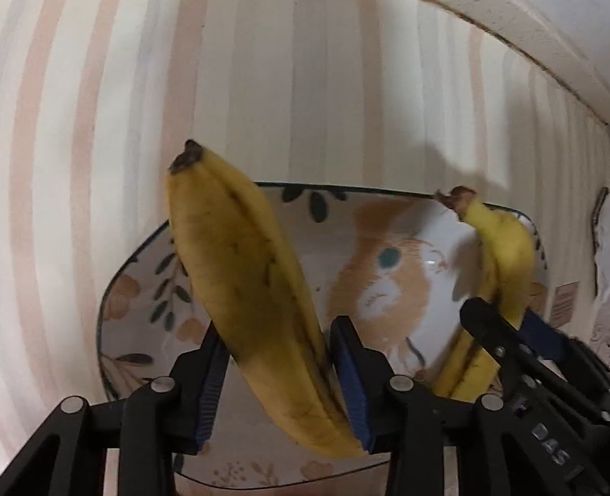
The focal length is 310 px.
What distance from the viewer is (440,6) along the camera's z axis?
0.149 meters

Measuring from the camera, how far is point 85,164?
110 mm

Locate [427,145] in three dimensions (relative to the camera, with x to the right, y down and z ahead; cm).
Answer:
(7.0, -5.7, 16.1)

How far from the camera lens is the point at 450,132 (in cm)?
16.5

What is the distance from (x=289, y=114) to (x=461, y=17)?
15.8cm

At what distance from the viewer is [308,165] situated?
14.2 centimetres

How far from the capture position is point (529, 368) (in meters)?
0.106

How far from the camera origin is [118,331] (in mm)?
104

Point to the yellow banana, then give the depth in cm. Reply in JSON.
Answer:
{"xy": [503, 268], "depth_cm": 14.1}

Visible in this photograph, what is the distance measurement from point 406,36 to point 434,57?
0.022 m

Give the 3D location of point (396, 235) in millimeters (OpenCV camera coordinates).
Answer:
(44, -6, 147)

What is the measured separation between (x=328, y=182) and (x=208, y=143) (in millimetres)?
58

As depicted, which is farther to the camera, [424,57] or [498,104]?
[498,104]

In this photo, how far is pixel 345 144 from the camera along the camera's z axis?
14.6cm

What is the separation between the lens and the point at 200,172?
75 mm

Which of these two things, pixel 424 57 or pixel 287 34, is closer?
pixel 287 34

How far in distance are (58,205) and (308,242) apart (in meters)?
0.116

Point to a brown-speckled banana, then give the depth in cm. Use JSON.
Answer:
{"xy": [244, 283], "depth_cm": 8.6}

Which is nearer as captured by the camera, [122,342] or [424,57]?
[122,342]

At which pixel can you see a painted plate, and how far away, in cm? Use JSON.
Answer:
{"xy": [397, 253], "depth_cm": 15.3}

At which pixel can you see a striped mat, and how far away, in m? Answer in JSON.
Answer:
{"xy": [19, 202], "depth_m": 0.100}
